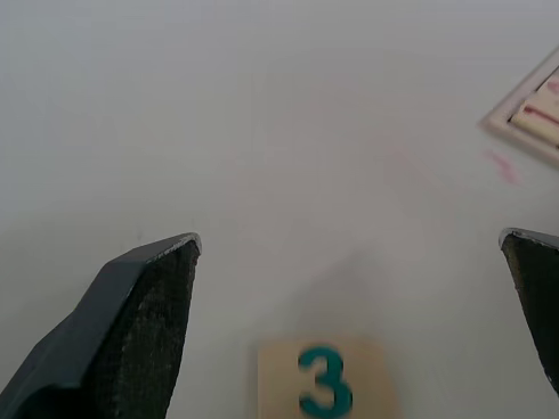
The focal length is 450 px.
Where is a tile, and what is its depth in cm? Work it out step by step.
Location: (324, 388)
Opposite edges: (258, 395), (393, 387)
Apparent size = √((393 - 258)² + (395 - 387)²) = 135 px
Physical size ≈ 3.7 cm
Distance = focal length · physical size / apparent size = 450 · 3.7 / 135 = 12.3 cm
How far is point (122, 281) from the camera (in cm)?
6.8
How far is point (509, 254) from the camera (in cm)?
9.8
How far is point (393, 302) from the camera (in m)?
0.146
